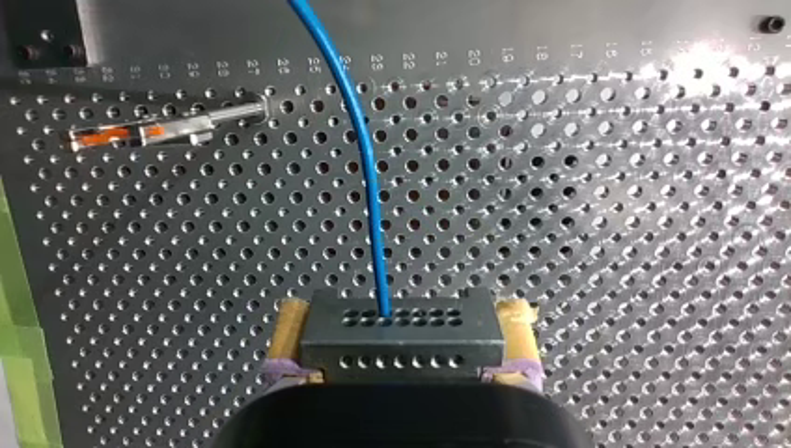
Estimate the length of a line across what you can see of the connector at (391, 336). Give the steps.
Physical size ~ 4.0 cm
Edge pixels: (300, 337), (500, 335)
Size in pixels = sqrt((500 - 300)**2 + (337 - 335)**2) = 200 px
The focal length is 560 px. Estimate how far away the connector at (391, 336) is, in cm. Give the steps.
Distance = focal length * physical size / size in pixels = 560 * 4.0 / 200 = 11.2 cm
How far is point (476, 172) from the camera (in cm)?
36.4
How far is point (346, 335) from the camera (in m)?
0.112
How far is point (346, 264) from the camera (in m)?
0.397
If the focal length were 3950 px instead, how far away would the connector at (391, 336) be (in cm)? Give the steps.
Distance = focal length * physical size / size in pixels = 3950 * 4.0 / 200 = 79.0 cm
